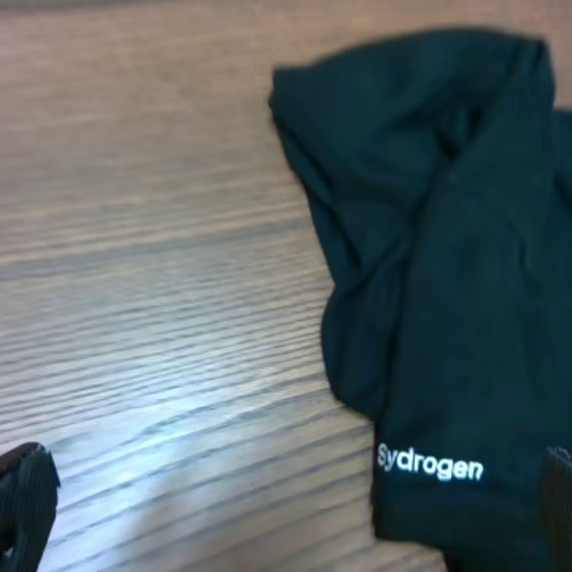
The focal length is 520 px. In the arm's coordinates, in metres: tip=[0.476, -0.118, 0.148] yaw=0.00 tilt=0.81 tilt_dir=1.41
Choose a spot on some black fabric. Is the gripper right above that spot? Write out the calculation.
Black fabric: at (566, 310)
Where the gripper would land: (240, 477)
Gap right in the picture ≈ 0.172 m
Gap up in the picture ≈ 0.087 m
Picture right, in the arm's axes = (cos(yaw), sin(yaw)) = (cos(0.00), sin(0.00)) = (1.000, 0.000)
Picture up, in the arm's axes = (-sin(yaw), cos(yaw)) = (0.000, 1.000)
Move = gap right × picture right + gap up × picture up = 0.172 × (1.000, 0.000) + 0.087 × (0.000, 1.000) = (0.172, 0.087) m
Target = tip + move = (0.476, -0.118) + (0.172, 0.087) = (0.648, -0.031) m
Distance to move = √(0.172² + 0.087²) = 0.193 m
Lined up (within 0.02 m)? 0.193 ≥ 0.02, so no
